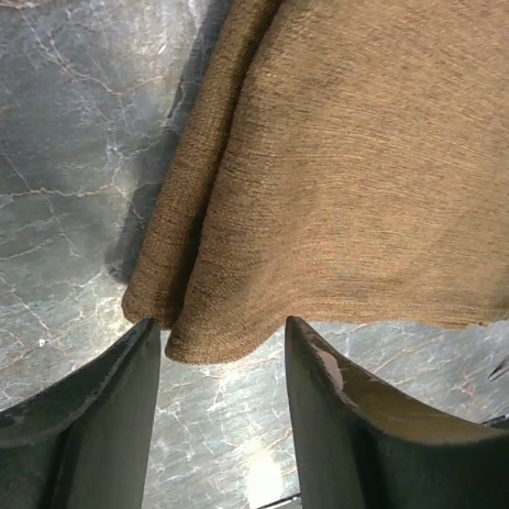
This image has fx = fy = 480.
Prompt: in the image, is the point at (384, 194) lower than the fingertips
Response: no

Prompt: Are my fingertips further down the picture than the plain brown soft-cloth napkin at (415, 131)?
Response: yes

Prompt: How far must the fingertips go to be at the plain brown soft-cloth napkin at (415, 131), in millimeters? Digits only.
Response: 98

